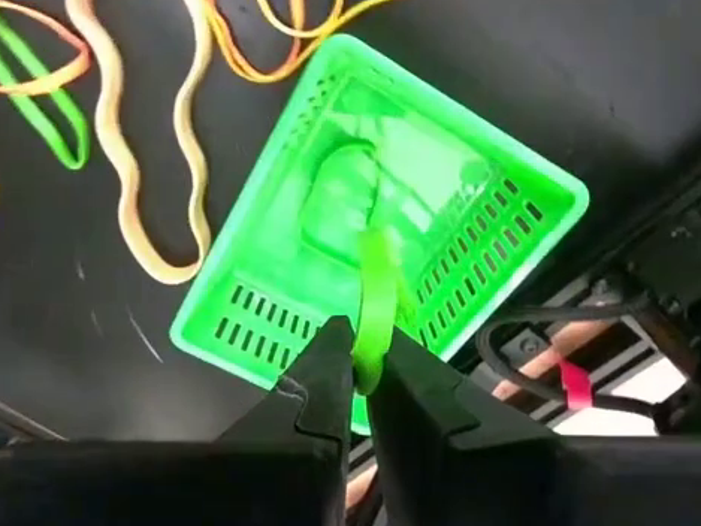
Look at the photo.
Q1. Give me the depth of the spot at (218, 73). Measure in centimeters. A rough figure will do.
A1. Close to 21 cm.

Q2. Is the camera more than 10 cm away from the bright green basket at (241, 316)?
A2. yes

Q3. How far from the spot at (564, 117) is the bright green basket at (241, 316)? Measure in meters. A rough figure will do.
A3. Around 0.17 m, point to point.

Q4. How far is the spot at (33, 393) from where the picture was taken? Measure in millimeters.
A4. Its depth is about 315 mm.

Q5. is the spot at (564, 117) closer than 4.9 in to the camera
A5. no

